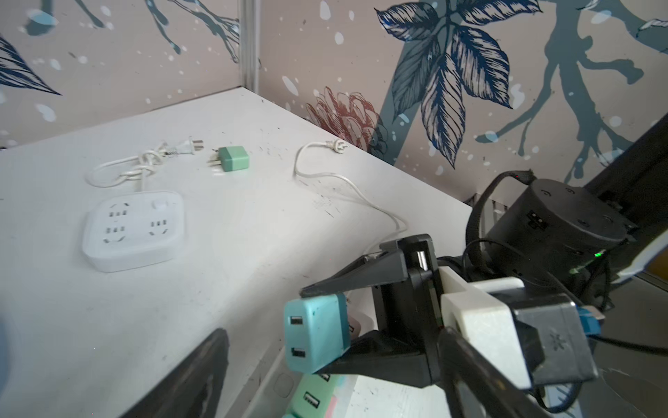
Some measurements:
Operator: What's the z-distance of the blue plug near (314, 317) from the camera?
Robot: 151 millimeters
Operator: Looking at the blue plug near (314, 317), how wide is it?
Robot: 46 millimeters
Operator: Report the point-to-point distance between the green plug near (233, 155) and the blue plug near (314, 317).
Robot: 358 millimeters
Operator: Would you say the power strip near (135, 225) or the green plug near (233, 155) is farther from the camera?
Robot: The green plug
